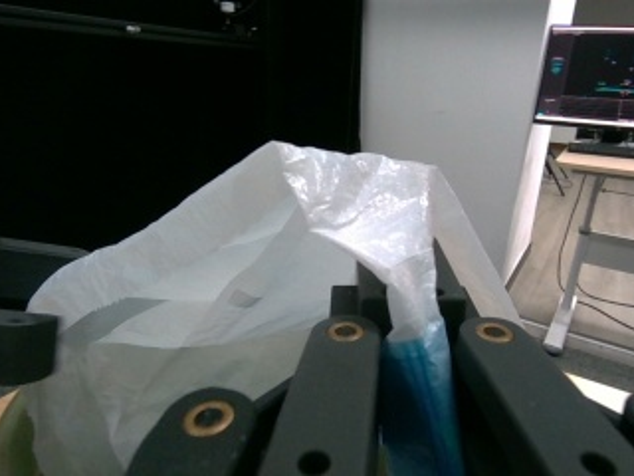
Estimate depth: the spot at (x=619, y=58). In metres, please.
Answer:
That's 1.442m.
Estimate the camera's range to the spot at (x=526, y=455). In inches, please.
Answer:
That's 2.0in.
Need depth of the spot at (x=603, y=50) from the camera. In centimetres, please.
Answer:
146.0cm.
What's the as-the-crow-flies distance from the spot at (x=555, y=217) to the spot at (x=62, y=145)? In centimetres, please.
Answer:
They're about 308.9cm apart.
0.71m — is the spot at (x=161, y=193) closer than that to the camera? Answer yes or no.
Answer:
No.
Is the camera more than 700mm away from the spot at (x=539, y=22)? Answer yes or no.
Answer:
Yes.
